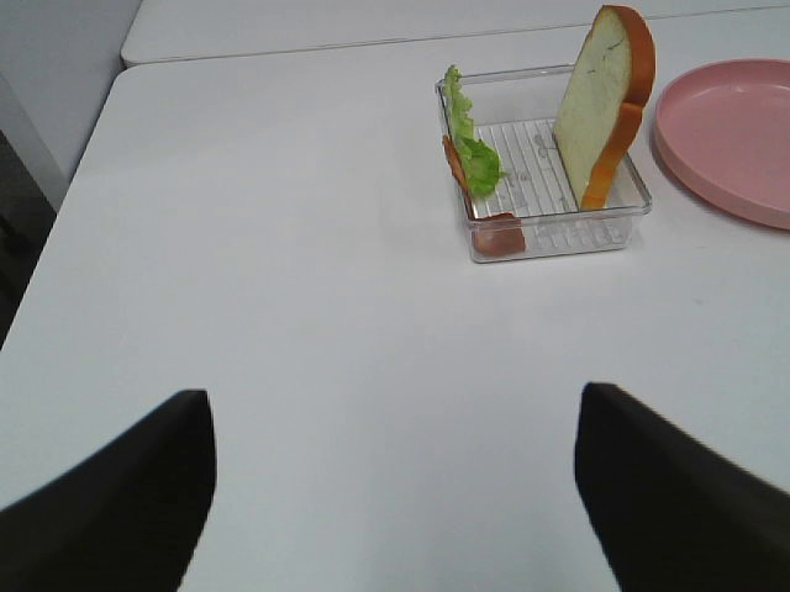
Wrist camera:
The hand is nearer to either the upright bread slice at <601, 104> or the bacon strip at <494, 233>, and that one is the bacon strip.
